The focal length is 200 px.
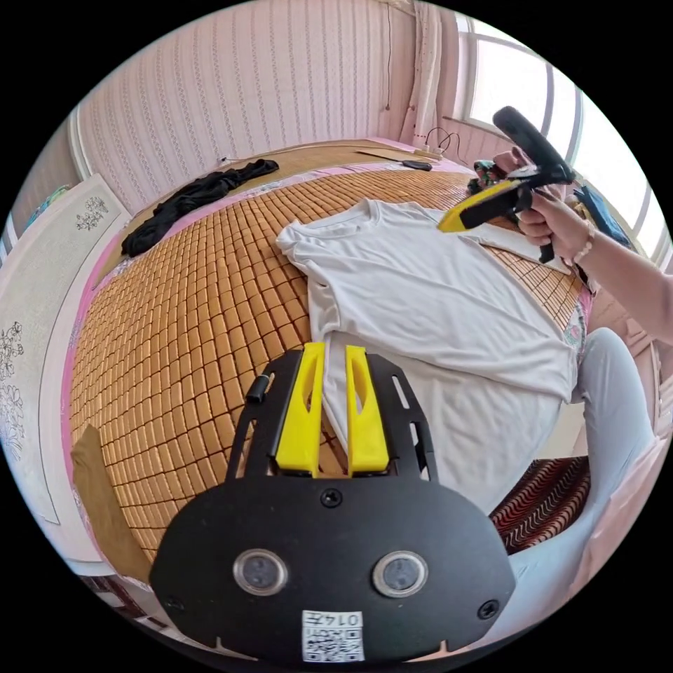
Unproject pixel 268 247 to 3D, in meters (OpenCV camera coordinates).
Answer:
(-0.157, -0.214, 0.395)

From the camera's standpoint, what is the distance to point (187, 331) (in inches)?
11.83

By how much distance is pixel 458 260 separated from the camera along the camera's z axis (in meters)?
0.366

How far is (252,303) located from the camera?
32.0 cm

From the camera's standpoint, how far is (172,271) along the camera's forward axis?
39.2 cm

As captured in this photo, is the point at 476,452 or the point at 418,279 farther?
the point at 418,279

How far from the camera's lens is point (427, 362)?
0.263 m

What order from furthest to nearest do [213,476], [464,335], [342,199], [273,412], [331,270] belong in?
[342,199] > [331,270] > [464,335] > [213,476] > [273,412]

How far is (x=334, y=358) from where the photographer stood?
0.265 meters

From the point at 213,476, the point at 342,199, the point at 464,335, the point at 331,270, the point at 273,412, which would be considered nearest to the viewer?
the point at 273,412

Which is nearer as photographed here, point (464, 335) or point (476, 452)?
point (476, 452)

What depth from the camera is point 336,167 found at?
691 mm

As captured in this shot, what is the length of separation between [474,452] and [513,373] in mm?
145

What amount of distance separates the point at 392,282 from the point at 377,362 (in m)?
0.262

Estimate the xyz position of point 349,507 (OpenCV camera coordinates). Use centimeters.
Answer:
(0.3, 4.5, 4.3)

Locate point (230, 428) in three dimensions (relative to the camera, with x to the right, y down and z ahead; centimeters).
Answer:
(-14.3, 11.3, 22.5)

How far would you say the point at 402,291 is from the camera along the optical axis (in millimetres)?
319

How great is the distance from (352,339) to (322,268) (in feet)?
0.528

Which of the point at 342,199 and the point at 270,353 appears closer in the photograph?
the point at 270,353

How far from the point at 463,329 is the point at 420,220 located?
0.345 meters

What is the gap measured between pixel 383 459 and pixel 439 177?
3.760 feet

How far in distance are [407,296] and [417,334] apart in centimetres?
7.3

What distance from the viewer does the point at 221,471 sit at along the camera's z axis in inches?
7.76
